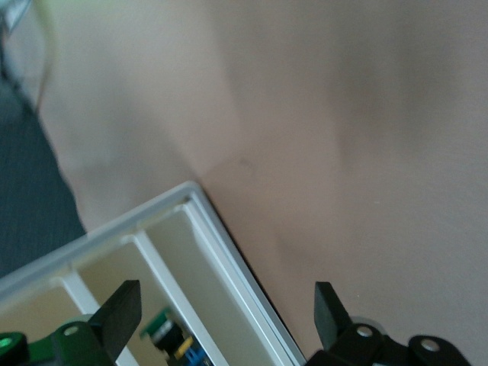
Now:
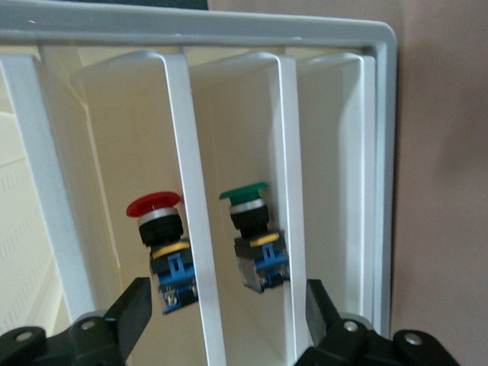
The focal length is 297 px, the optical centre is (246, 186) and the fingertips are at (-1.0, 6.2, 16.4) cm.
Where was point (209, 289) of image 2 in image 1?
out of view
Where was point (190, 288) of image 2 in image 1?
out of view
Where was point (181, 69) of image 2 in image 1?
[74, 278]
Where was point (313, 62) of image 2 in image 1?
[157, 221]
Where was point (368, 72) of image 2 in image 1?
[192, 211]
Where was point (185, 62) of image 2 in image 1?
[76, 273]
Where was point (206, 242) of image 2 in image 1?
out of view
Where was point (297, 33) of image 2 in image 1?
[138, 218]
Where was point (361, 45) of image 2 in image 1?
[181, 198]
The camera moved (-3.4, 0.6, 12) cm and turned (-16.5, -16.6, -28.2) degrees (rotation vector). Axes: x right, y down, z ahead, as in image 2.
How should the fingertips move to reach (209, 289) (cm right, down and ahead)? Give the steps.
In image 1: out of view, so can't triangulate
Depth by eye: about 17.2 cm
Right of the camera = (x - centre x) * depth / focal length = (209 - 246) * 17.2 / 297 = -2.1 cm
Down from the camera = (y - centre y) * depth / focal length = (289 - 186) * 17.2 / 297 = 6.0 cm
From the fingertips = (right, down, depth) - fingertips = (-2.1, 6.0, 17.2) - (-1.0, 6.2, 16.4) = (-1.1, -0.2, 0.8) cm
Between the fingers? maybe
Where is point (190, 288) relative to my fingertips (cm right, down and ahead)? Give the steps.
In image 1: out of view, so can't triangulate
Depth by eye: about 18.2 cm
Right of the camera = (x - centre x) * depth / focal length = (190 - 246) * 18.2 / 297 = -3.4 cm
Down from the camera = (y - centre y) * depth / focal length = (288 - 186) * 18.2 / 297 = 6.3 cm
From the fingertips = (right, down, depth) - fingertips = (-3.4, 6.3, 18.2) - (-1.0, 6.2, 16.4) = (-2.4, 0.1, 1.8) cm
Between the fingers? no
